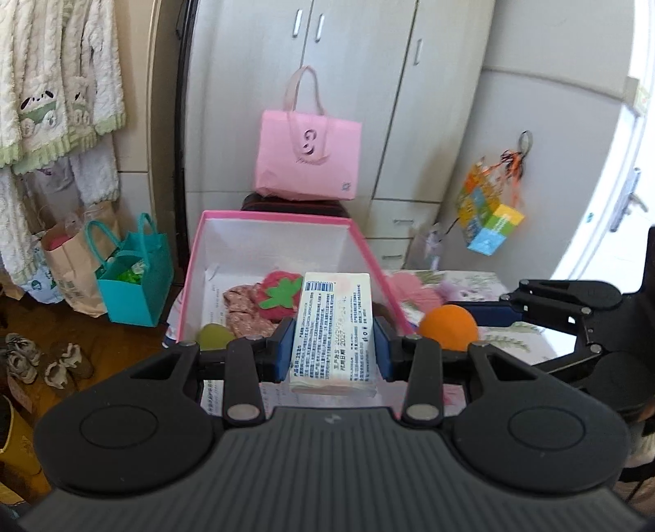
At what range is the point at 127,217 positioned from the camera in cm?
104.8

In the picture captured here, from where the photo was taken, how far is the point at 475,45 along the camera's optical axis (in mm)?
886

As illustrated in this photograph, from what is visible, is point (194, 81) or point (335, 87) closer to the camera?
point (194, 81)

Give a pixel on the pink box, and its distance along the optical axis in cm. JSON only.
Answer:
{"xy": [229, 262], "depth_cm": 41.6}

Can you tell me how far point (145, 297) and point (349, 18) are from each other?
107.1 centimetres

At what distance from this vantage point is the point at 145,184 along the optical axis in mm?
1002

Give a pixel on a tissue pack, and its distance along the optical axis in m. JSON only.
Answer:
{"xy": [333, 332], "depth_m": 0.144}

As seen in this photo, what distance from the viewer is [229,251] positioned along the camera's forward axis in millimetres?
406

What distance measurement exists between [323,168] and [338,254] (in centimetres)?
53.5

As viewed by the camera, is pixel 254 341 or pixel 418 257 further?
pixel 418 257

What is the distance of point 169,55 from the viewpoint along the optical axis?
0.847m

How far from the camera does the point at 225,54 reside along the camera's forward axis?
740 millimetres

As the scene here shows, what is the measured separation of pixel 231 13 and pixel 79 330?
1299 mm

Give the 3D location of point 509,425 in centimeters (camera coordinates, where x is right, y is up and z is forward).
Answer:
(3.8, -3.6, 4.9)

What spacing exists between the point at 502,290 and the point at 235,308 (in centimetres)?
51.3

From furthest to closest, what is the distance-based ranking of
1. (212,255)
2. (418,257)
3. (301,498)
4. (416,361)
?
(418,257) > (212,255) > (416,361) > (301,498)

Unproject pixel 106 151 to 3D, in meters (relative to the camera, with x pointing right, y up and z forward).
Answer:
(-0.794, 0.367, 0.822)

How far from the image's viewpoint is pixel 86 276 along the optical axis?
76.8cm

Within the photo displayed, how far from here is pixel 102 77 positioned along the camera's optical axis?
0.606 m
